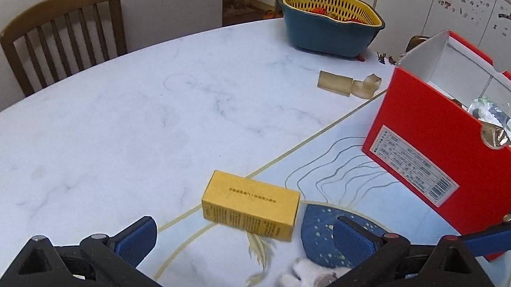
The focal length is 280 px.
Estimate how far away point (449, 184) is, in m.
0.21
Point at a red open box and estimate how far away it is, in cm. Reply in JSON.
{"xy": [443, 143], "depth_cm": 20.1}
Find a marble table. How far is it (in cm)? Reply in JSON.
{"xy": [101, 129], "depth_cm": 28.6}
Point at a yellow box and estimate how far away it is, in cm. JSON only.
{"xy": [250, 210], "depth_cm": 19.6}
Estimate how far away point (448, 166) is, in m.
0.20
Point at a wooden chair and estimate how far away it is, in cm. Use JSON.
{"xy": [73, 43], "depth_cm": 79.9}
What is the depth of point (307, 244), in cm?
21.3
